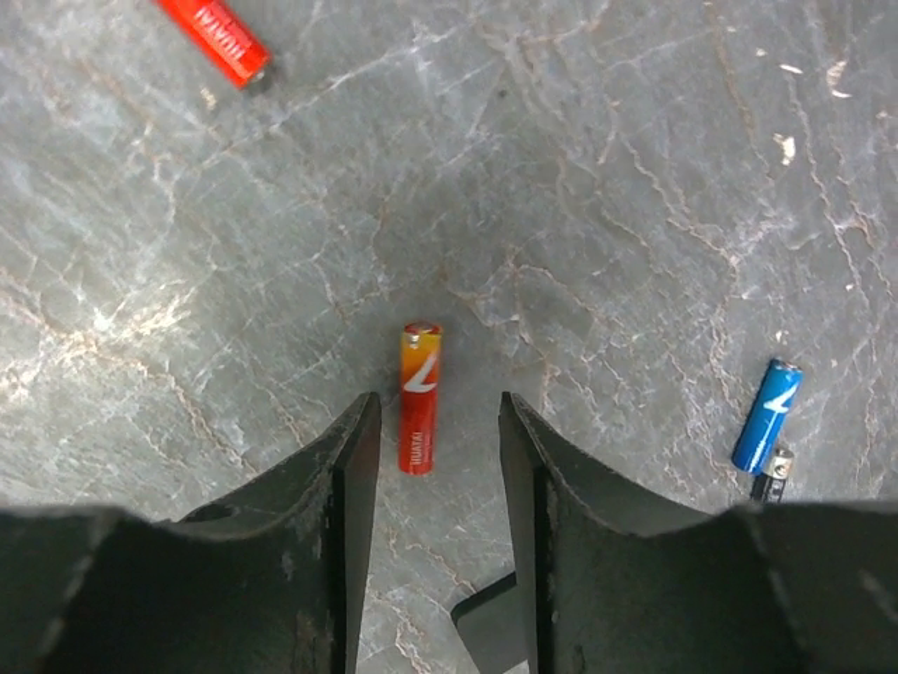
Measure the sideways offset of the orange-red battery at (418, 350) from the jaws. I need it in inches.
left 0.2
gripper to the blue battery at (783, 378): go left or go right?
right
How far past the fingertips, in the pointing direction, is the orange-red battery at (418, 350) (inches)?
0.3
